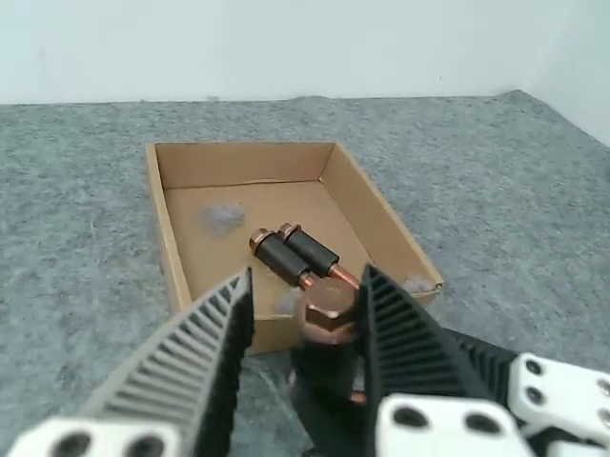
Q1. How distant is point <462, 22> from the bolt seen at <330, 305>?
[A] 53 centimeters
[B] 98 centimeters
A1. A

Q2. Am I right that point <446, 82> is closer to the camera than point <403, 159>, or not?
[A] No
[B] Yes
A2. A

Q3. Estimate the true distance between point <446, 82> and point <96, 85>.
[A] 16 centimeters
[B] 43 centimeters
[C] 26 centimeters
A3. B

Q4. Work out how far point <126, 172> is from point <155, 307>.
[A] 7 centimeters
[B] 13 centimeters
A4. B

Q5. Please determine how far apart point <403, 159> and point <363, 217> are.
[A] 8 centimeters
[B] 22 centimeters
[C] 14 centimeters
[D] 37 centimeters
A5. C

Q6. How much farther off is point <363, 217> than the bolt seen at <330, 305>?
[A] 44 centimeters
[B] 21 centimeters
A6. B

